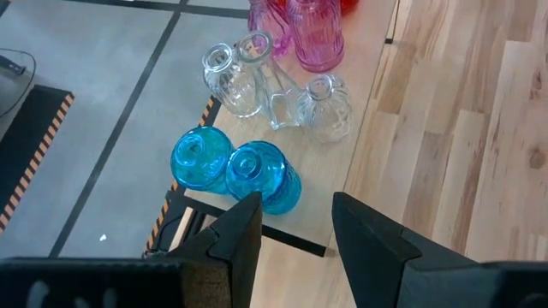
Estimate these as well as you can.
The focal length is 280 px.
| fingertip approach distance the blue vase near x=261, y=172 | 13 cm |
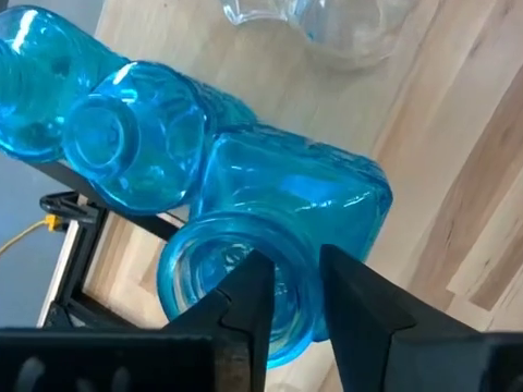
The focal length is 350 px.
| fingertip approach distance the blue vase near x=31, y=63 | 6 cm |
